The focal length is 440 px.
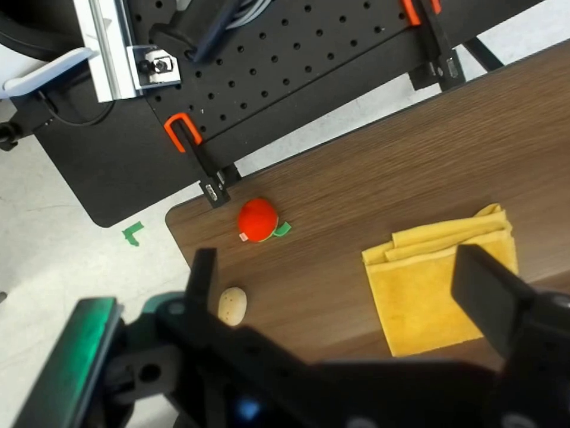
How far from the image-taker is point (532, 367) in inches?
3.42

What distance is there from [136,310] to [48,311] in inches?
11.93

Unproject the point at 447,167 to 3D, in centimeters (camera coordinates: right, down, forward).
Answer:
(20.4, -5.8, 56.0)

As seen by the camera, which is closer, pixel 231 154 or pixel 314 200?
pixel 231 154

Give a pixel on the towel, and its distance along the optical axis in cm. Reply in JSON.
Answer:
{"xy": [424, 297], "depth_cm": 61.2}

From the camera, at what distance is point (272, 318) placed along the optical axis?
25.11 inches

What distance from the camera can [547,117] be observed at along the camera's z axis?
54.1 cm

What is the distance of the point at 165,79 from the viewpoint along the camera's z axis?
0.442 meters

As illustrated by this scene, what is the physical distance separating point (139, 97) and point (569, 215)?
21.78 inches

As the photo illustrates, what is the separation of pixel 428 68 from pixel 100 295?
1304 millimetres

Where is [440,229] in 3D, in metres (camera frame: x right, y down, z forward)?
(0.203, 0.021, 0.580)

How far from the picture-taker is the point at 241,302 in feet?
1.935

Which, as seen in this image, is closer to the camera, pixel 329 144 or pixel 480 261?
pixel 480 261

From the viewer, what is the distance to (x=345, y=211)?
0.578 meters

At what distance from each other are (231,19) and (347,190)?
256 mm

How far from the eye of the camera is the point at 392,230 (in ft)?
1.931

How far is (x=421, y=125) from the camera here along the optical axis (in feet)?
1.772

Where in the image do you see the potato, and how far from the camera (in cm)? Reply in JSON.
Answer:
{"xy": [231, 306], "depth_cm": 58.7}

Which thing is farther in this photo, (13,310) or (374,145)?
(13,310)
